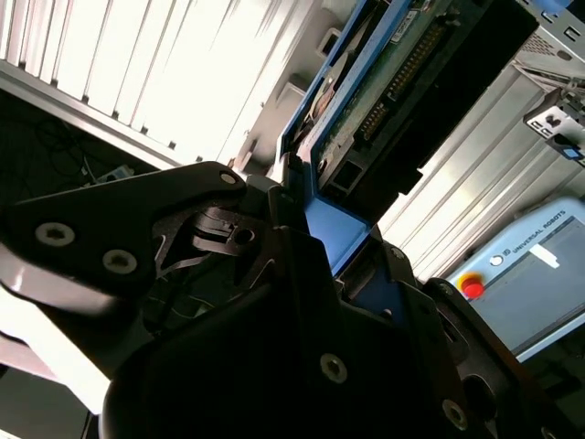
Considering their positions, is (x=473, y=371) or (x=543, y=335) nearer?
(x=473, y=371)

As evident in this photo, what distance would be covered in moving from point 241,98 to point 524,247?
428 mm

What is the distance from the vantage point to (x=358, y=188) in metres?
0.127

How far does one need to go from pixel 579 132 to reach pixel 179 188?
367 millimetres

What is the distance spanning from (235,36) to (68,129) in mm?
1151

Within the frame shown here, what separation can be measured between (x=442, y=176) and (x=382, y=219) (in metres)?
0.099

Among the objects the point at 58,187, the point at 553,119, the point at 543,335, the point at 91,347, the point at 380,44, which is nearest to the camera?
the point at 91,347

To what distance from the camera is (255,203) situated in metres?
0.118

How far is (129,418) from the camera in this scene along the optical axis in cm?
5.2

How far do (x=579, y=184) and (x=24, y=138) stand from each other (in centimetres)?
160.6

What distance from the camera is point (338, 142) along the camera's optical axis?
13.9 cm

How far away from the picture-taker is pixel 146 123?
1.509 feet

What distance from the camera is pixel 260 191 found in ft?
0.406

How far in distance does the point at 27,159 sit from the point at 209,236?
5.181 feet

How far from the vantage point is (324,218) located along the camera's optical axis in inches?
5.10

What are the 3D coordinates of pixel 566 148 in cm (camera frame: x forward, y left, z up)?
(31.7, -24.4, 6.1)

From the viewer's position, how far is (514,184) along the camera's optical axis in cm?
48.4

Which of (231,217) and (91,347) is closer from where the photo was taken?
(91,347)

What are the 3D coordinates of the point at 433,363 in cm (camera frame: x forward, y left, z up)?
(8.1, -3.2, -3.3)

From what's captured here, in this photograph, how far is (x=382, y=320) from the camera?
0.306ft

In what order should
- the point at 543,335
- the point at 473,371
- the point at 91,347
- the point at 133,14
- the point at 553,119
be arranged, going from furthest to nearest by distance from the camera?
the point at 543,335 > the point at 133,14 > the point at 553,119 > the point at 473,371 > the point at 91,347

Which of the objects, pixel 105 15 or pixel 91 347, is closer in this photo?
pixel 91 347

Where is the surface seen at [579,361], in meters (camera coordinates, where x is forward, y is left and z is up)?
(1.801, -1.452, -0.724)
